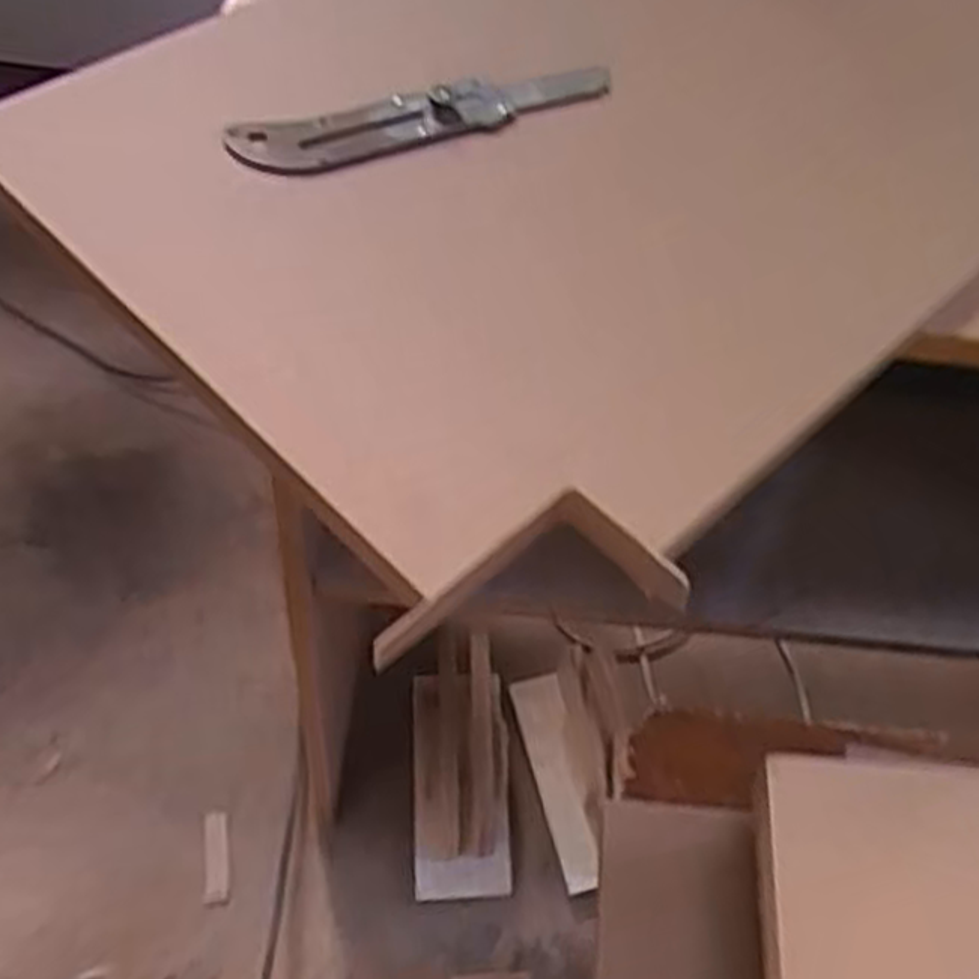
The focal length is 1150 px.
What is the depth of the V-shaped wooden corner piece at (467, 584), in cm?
40.9
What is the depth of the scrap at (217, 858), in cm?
121.5
